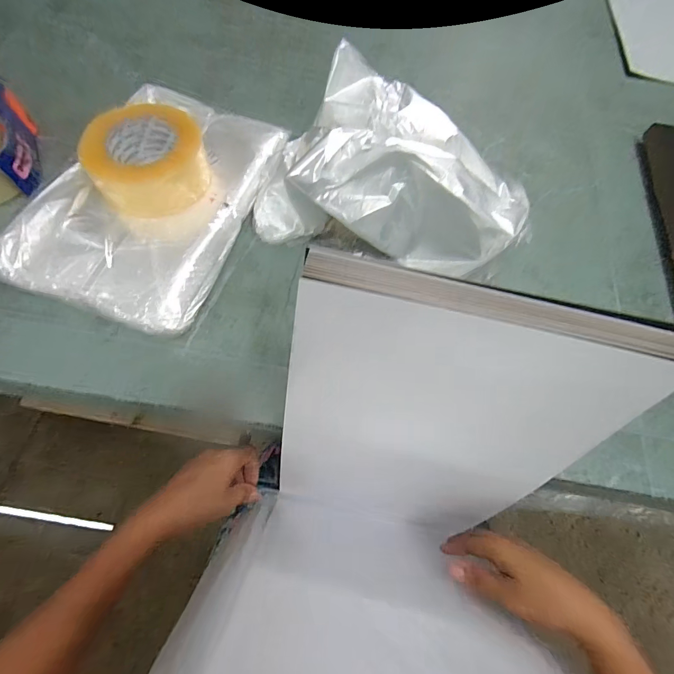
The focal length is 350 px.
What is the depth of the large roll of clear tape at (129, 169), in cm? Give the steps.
Opposite edges: (77, 160), (206, 160)
True size ~ 15.3 cm
Size in pixels = 206 - 77 = 129 px
Distance from the camera = focal length * true size / size in pixels = 350 * 15.3 / 129 = 41.5 cm
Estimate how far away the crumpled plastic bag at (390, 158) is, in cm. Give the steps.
Opposite edges: (297, 137), (506, 248)
True size ~ 28.2 cm
Size in pixels = sqrt((506 - 297)**2 + (248 - 137)**2) = 237 px
Distance from the camera = focal length * true size / size in pixels = 350 * 28.2 / 237 = 41.6 cm
